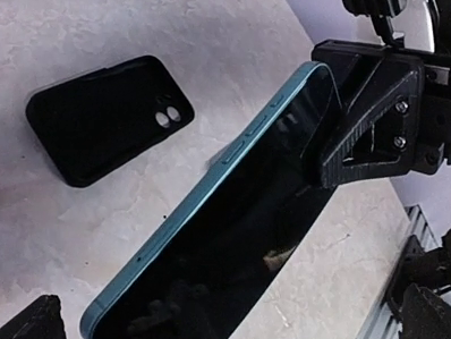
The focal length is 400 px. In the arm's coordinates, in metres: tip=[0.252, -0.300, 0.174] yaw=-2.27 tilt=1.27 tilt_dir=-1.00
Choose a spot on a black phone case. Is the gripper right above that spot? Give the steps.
Black phone case: at (108, 119)
Where the gripper would land: (142, 335)
Error right in the image ≈ 0.019 m, after correcting for the viewing angle (in raw pixels, the point is left of the landing spot)
Error up in the image ≈ 0.175 m
Image right, in the arm's axes = (cos(yaw), sin(yaw)) = (cos(-2.27), sin(-2.27)) = (-0.644, -0.765)
Image up, in the arm's axes = (-sin(yaw), cos(yaw)) = (0.765, -0.644)
Move = error right × image right + error up × image up = 0.019 × (-0.644, -0.765) + 0.175 × (0.765, -0.644) = (0.122, -0.127) m
Target = tip + move = (0.252, -0.300) + (0.122, -0.127) = (0.374, -0.427) m
Distance to move = √(0.122² + (-0.127)²) = 0.176 m
Lined up (within 0.02 m)? 0.176 ≥ 0.02, so no
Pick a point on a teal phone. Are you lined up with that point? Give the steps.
Teal phone: at (238, 235)
Where the gripper would land: (142, 335)
Error right in the image ≈ 0.027 m
Error up in the image ≈ 0.040 m
Image right, in the arm's axes = (cos(yaw), sin(yaw)) = (cos(-2.27), sin(-2.27)) = (-0.644, -0.765)
Image up, in the arm's axes = (-sin(yaw), cos(yaw)) = (0.765, -0.644)
Move = error right × image right + error up × image up = 0.027 × (-0.644, -0.765) + 0.040 × (0.765, -0.644) = (0.013, -0.046) m
Target = tip + move = (0.252, -0.300) + (0.013, -0.046) = (0.265, -0.346) m
Distance to move = √(0.013² + (-0.046)²) = 0.048 m
Lined up (within 0.02 m)? 0.048 ≥ 0.02, so no
